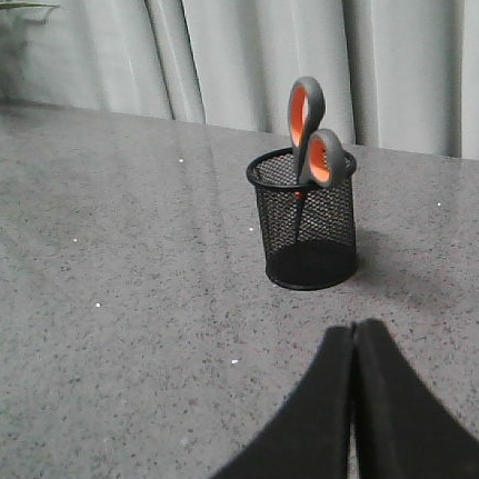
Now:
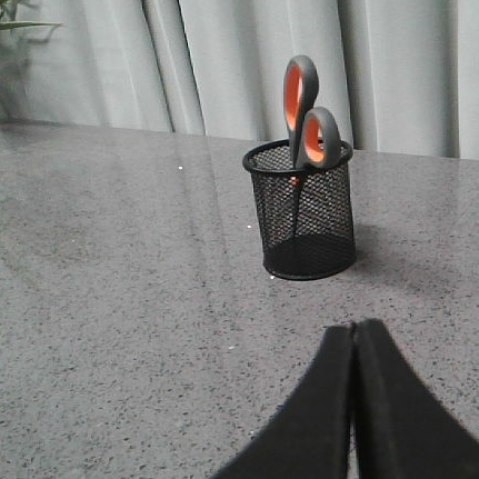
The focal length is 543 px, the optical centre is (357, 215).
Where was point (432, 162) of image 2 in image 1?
[434, 162]
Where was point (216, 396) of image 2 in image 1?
[220, 412]
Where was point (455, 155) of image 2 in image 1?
[456, 154]
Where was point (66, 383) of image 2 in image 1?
[72, 395]
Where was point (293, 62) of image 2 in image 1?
[299, 83]
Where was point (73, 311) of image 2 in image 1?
[78, 318]
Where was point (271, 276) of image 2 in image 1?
[273, 284]
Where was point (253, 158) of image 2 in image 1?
[257, 167]
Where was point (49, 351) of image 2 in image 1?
[55, 360]
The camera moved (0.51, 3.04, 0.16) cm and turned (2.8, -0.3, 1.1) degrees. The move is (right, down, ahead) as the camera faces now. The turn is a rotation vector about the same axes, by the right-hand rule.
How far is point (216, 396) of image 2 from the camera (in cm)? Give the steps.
Match in image 1: (220, 412)
Lens distortion: small
Without the rotation = (220, 412) rotated by (-2.8, 0.3, -1.1) degrees = (225, 445)
Shift in y = 445 - 396 = 49 px
Pixels from centre = 445 - 215 = 230 px
Depth = (focal length * move down - pixels from centre * move ahead) / shift = (543 * 3.04 - 230 * 0.16) / 49 = (1650.72 - 36.8) / 49 = 1613.92 / 49 = 32.9 cm
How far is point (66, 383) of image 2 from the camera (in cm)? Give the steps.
Match in image 1: (72, 395)
Lens distortion: small
Without the rotation = (72, 395) rotated by (-2.8, 0.3, -1.1) degrees = (74, 430)
Shift in y = 430 - 383 = 47 px
Pixels from centre = 430 - 215 = 215 px
Depth = (focal length * move down - pixels from centre * move ahead) / shift = (543 * 3.04 - 215 * 0.16) / 47 = (1650.72 - 34.4) / 47 = 1616.32 / 47 = 34.4 cm
